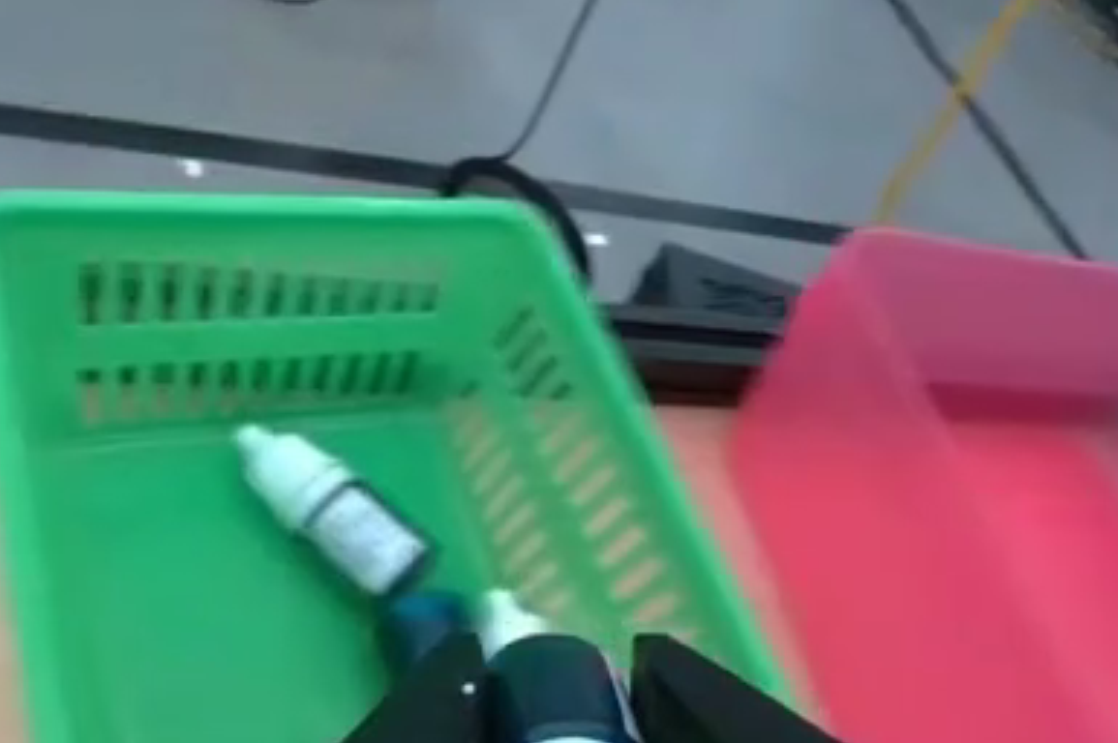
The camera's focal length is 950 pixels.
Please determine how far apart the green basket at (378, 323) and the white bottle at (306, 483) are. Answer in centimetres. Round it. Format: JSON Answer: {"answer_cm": 4}
